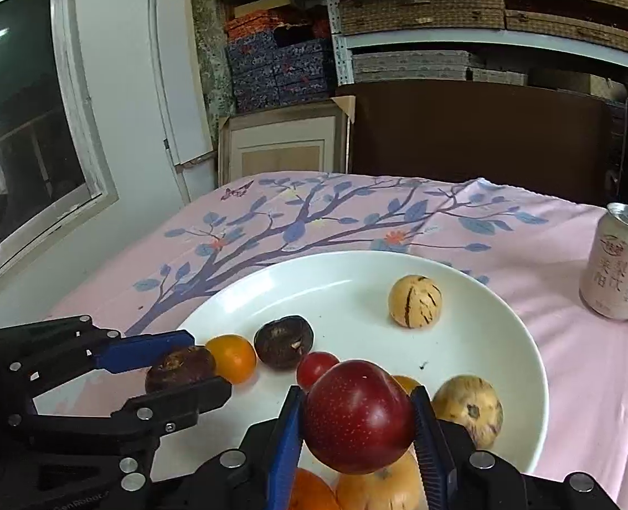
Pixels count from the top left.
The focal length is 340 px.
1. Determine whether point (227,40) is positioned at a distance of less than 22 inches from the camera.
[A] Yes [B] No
[B] No
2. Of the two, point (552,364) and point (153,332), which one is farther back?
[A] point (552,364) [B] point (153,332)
[B] point (153,332)
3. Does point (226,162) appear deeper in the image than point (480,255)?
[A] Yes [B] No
[A] Yes
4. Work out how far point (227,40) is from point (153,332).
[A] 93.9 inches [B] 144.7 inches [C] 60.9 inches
[C] 60.9 inches
